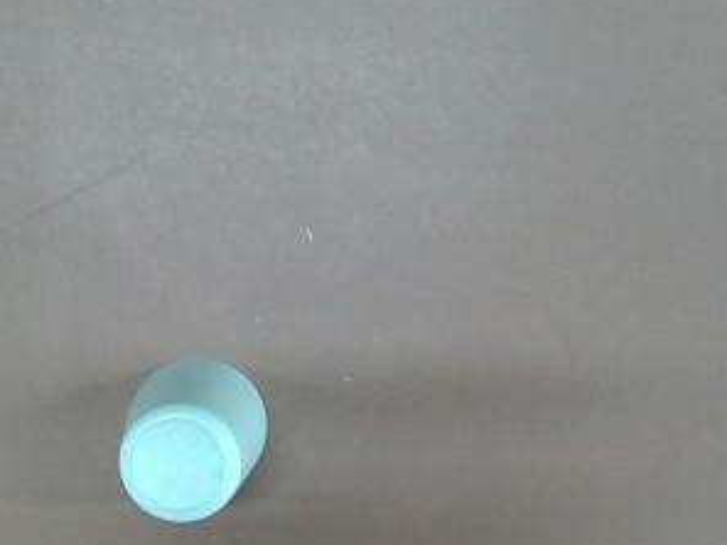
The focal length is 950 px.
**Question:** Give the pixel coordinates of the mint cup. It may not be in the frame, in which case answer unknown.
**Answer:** (195, 443)

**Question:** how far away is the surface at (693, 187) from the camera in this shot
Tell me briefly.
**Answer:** Estimated at 51.5 centimeters.

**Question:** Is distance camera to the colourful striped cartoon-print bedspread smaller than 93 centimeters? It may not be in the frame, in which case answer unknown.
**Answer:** unknown

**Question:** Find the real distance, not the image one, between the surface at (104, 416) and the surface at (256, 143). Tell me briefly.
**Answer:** Roughly 16.6 centimeters.

